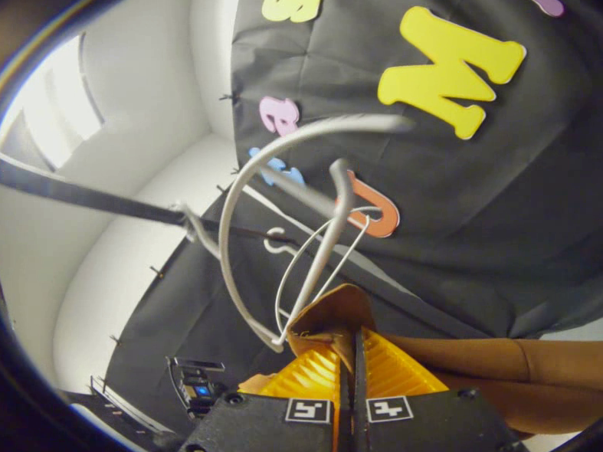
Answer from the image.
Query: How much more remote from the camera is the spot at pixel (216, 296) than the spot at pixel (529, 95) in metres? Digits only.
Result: 1.05
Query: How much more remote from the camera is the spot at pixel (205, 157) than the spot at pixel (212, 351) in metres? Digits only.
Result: 1.11
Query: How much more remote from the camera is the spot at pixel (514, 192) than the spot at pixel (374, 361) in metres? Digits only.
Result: 0.35
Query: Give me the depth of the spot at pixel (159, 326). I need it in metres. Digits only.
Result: 1.24
